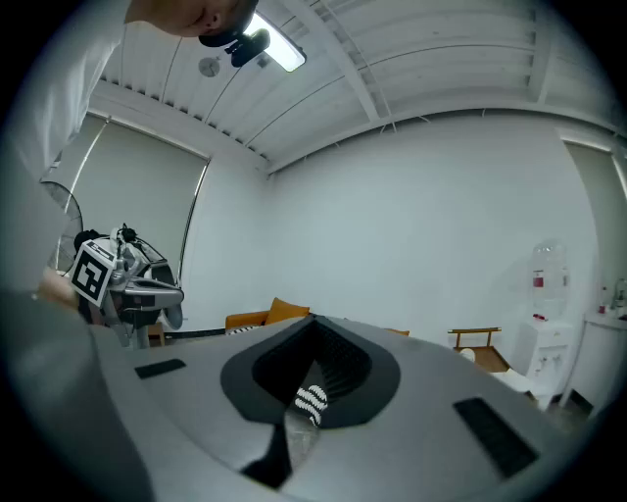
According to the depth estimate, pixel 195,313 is 4.9 ft from the camera.
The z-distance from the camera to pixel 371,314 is 4.1 ft.
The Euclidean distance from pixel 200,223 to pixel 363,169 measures 7.1 ft.
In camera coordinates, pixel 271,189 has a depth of 8.3 ft.
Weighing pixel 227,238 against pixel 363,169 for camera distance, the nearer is pixel 363,169.
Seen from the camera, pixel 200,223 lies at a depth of 5.5 ft.
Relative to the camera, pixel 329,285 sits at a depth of 5.1 ft.
